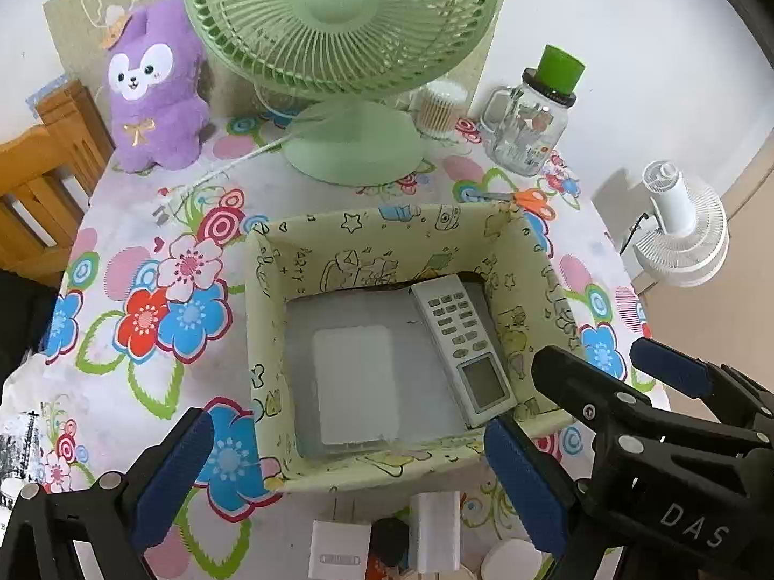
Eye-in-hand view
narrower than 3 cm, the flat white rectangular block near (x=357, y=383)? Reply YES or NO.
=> NO.
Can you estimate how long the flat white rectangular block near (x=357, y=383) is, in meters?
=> 0.079 m.
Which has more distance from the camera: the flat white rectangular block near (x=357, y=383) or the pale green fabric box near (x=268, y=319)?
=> The flat white rectangular block.
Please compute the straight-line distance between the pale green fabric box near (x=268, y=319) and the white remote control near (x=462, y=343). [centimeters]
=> 14.6 cm.
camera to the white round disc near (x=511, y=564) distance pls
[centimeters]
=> 18.1 cm.
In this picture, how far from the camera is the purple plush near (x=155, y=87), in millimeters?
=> 247 mm.
